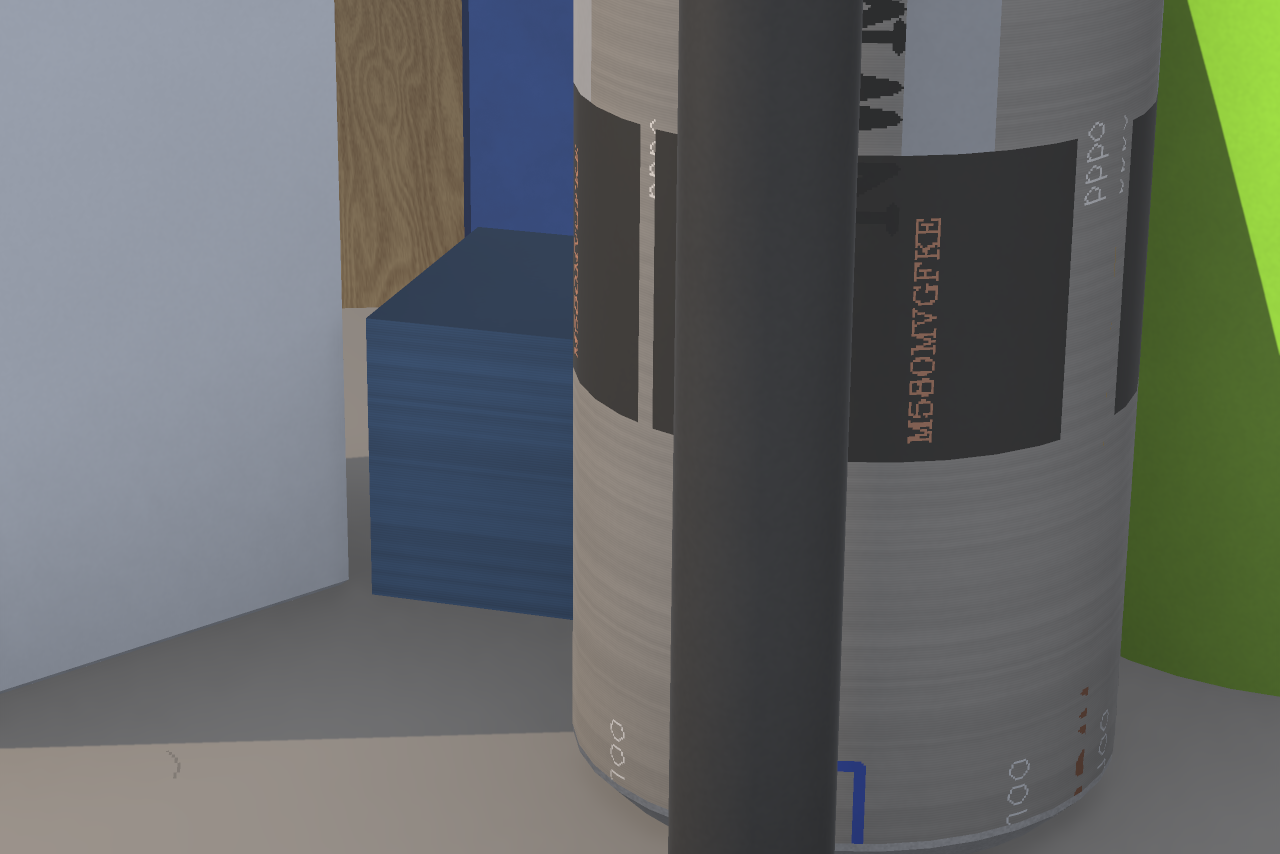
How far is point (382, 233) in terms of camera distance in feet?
10.91

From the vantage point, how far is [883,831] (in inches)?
13.90

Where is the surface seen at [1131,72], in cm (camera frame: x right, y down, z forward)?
(5.3, -3.8, 33.8)

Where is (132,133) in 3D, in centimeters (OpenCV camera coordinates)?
(-6.3, -3.7, 39.1)

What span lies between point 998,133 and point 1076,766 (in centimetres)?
8.0

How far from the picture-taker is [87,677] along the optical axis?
406 millimetres

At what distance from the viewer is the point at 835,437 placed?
31.0 centimetres

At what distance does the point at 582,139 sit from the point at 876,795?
80 millimetres

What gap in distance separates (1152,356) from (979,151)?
80mm

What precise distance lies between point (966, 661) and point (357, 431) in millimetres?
168

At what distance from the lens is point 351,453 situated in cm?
48.4

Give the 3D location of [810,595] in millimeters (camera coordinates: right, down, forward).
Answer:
(17, 17, 314)

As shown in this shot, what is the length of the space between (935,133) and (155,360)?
0.402 ft

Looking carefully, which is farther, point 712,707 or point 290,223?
point 290,223

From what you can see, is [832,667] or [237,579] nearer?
[832,667]

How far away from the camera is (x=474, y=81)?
9.859ft

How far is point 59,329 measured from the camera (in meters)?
0.39

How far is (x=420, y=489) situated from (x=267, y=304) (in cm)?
3.3

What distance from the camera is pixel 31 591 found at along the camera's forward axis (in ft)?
1.31

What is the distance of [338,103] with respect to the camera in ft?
12.62
